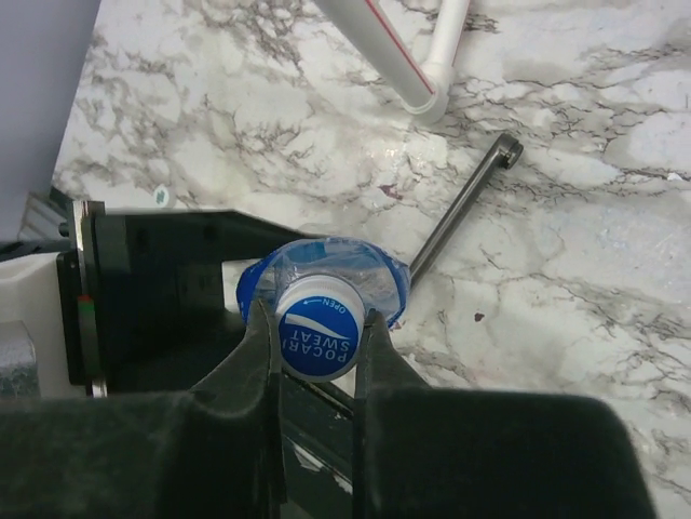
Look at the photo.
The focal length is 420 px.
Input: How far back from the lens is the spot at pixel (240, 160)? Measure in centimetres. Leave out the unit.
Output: 49.9
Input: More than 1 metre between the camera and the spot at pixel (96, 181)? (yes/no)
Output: No.
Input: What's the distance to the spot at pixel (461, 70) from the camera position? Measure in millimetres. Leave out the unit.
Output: 390
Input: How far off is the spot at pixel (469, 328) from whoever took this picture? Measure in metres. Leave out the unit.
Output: 0.393
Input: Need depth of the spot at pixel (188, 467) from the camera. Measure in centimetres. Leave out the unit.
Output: 3.8
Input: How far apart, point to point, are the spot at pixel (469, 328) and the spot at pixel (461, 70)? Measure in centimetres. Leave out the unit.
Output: 23.9
